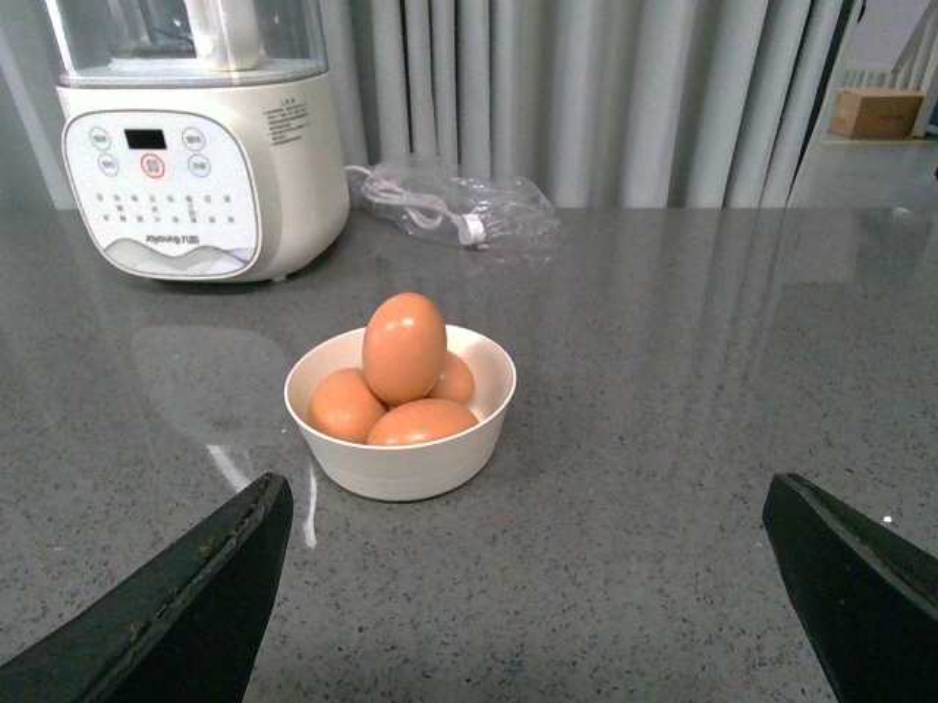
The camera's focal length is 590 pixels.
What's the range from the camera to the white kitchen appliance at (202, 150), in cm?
42.2 cm
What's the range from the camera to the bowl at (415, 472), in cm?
26.3 cm
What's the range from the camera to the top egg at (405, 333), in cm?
28.0 cm
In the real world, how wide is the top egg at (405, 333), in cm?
4.1 cm
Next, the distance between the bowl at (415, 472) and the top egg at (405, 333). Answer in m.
0.066 m
